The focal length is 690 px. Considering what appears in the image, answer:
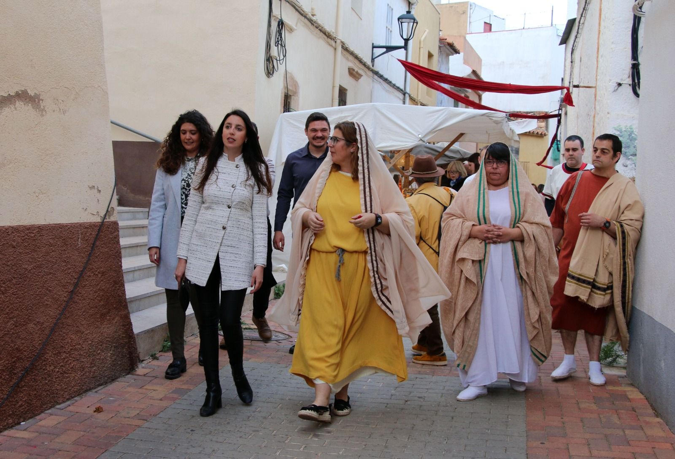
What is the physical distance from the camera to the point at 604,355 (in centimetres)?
604

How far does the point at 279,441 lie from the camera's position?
13.4ft

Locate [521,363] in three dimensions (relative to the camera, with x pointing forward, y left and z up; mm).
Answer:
(5055, -1340, -975)

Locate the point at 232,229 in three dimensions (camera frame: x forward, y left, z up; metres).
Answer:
(4.49, 0.68, 0.00)

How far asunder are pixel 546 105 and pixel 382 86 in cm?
2529

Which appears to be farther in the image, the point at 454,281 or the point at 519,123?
the point at 519,123

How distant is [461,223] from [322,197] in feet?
3.91

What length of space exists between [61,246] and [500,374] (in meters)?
3.29

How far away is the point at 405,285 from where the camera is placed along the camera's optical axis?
185 inches

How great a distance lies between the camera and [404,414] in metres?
4.66

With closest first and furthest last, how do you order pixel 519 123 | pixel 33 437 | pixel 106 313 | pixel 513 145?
pixel 33 437 < pixel 106 313 < pixel 513 145 < pixel 519 123

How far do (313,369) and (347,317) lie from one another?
1.32 feet

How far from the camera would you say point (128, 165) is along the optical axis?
1019 centimetres

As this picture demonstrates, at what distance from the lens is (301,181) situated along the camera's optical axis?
242 inches

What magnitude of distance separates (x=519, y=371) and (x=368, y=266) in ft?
4.84

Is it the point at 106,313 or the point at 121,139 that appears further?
the point at 121,139

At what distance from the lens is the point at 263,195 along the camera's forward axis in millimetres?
4668

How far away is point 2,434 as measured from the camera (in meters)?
4.05

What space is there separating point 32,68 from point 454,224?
3.06 m

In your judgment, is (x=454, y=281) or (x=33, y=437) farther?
(x=454, y=281)

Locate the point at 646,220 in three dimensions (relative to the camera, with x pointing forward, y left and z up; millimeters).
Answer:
(5180, -2313, 69)

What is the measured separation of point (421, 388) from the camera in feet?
17.4

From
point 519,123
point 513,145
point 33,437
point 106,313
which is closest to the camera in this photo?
point 33,437
